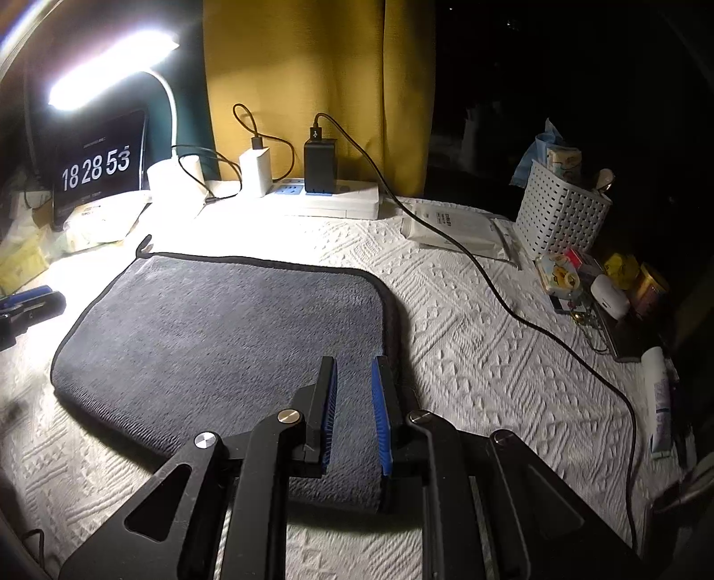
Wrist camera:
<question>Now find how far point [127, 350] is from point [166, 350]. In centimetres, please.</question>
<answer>about 4.3 cm</answer>
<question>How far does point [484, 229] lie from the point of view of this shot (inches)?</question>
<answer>about 12.1 in</answer>
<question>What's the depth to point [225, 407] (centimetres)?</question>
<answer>about 14.3 cm</answer>
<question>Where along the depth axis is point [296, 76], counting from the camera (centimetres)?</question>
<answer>about 26.7 cm</answer>
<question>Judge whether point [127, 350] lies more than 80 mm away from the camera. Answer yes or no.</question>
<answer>yes</answer>
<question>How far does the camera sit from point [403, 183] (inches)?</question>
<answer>about 15.1 in</answer>
